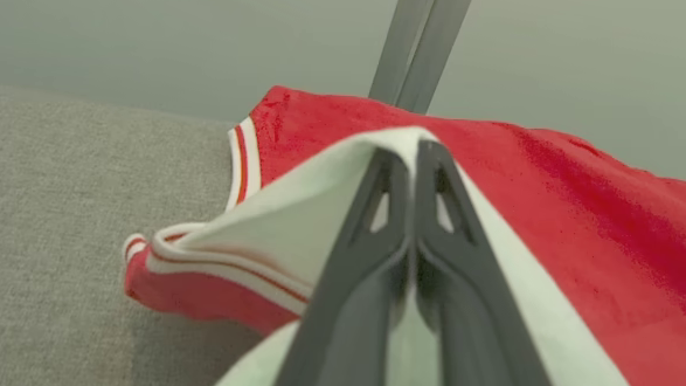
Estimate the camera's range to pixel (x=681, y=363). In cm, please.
around 22 centimeters
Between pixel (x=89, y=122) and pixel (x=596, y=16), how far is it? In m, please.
around 0.53 meters
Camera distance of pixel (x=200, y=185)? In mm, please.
around 289 millimeters
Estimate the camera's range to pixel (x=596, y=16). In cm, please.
around 60 centimeters
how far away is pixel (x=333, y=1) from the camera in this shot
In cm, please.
around 58 centimeters
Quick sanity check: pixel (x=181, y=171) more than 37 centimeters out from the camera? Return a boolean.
false
